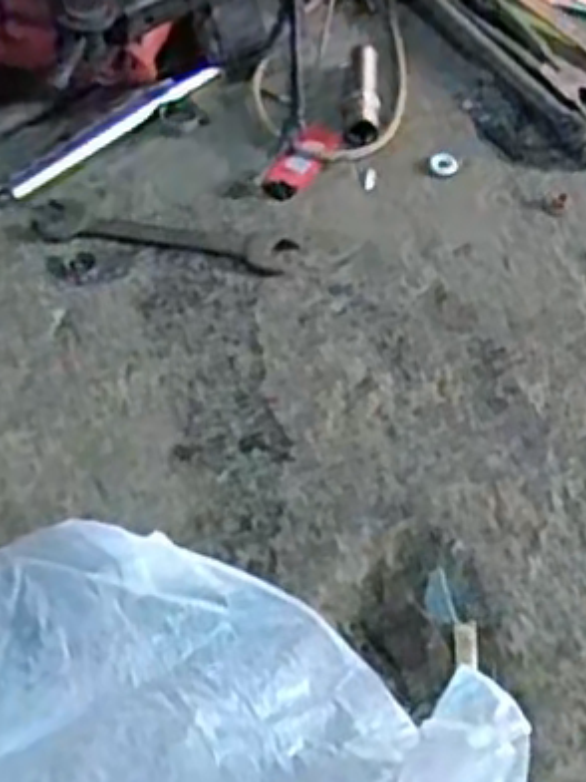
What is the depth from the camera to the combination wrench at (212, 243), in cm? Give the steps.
Edges: (34, 211), (297, 251)
Physical size across the line of sight: about 16.4 cm
Size in pixels = sqrt((297 - 34)^2 + (251 - 211)^2) = 266 px
Focal length: about 1180 px
Depth = focal length * physical size / size in pixels = 1180 * 16.4 / 266 = 72.8 cm
